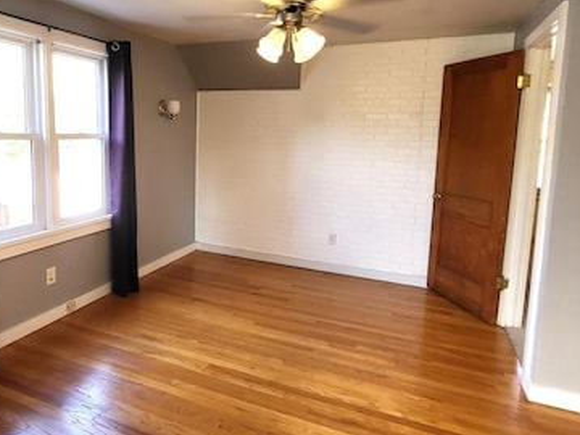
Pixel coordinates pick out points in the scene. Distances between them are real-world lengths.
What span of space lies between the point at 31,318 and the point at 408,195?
3.41 meters

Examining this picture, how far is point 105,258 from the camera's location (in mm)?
3479

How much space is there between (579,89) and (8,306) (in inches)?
141

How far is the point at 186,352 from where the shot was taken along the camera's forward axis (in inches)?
109

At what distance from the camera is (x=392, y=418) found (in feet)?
7.73

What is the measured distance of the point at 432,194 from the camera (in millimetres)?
4119

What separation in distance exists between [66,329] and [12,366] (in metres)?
0.50

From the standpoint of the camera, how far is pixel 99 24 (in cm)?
301

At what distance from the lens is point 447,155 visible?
3853 millimetres

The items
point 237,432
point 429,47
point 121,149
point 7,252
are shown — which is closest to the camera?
point 237,432

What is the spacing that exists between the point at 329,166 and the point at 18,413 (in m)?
3.31

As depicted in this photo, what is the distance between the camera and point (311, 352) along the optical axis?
9.65ft

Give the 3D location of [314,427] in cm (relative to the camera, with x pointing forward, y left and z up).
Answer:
(222, -10, -103)

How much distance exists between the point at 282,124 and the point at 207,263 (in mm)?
1735

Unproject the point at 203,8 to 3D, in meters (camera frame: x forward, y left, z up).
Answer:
(2.79, 0.63, 1.51)

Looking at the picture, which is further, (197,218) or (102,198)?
(197,218)

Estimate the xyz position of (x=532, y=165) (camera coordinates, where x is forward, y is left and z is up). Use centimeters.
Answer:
(330, -173, 41)

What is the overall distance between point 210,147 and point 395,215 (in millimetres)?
2151

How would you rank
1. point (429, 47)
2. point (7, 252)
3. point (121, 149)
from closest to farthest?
point (7, 252) → point (121, 149) → point (429, 47)

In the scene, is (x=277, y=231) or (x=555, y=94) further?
(x=277, y=231)

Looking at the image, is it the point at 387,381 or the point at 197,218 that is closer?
the point at 387,381

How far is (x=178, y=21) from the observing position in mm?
3130

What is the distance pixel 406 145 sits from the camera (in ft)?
13.5
